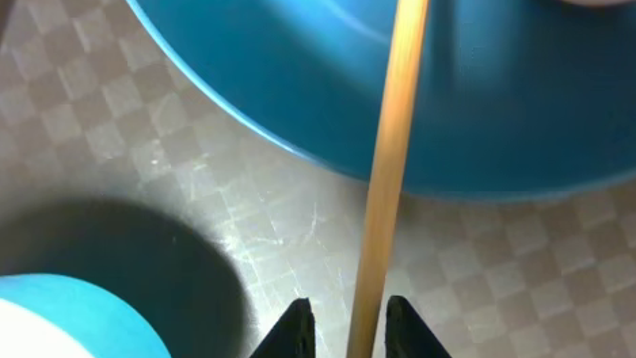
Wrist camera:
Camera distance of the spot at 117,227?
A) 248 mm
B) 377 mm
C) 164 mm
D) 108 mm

C

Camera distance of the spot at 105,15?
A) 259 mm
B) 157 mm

B

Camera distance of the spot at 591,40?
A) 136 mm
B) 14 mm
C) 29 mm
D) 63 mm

A

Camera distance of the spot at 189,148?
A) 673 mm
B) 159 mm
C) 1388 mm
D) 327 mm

B

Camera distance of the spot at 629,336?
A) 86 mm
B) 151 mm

B

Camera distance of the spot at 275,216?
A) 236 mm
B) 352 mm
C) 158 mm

C

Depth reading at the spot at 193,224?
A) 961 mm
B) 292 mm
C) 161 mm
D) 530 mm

C

